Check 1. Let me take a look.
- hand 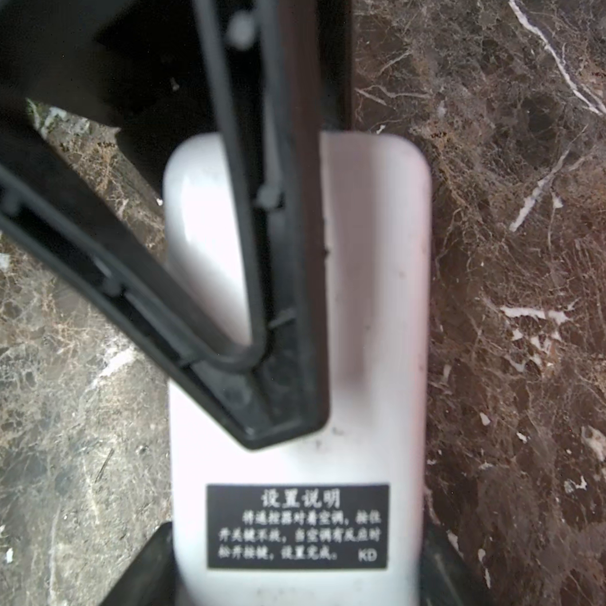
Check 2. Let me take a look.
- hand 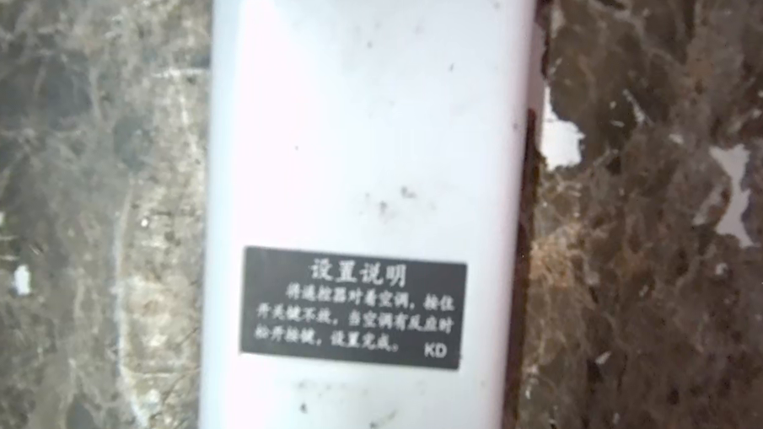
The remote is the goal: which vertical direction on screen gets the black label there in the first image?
Up.

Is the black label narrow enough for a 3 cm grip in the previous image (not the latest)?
Yes.

